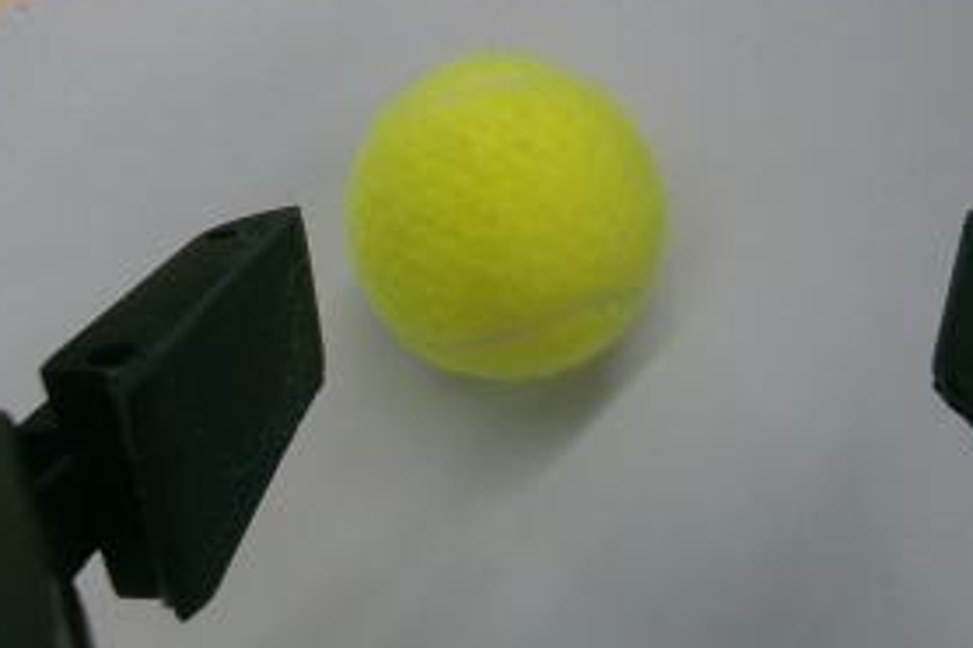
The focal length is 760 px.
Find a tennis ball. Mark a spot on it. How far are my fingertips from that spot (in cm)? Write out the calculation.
Where the fingertips would meet: at (614, 282), depth ≈ 10.8 cm
Tennis ball: at (509, 218), depth ≈ 13.1 cm
Forward = object depth - fingertip depth = 13.1 - 10.8 = 2.3 cm
Right of the fingertips ≈ -1.7 cm
Down from the fingertips ≈ -1.2 cm
Total distance = √(forward² + right² + down²) = √(2.3² + (-1.7)² + (-1.2)²) = 3.1 cm
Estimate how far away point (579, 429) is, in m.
0.179
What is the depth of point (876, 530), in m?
0.180
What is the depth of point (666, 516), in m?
0.174
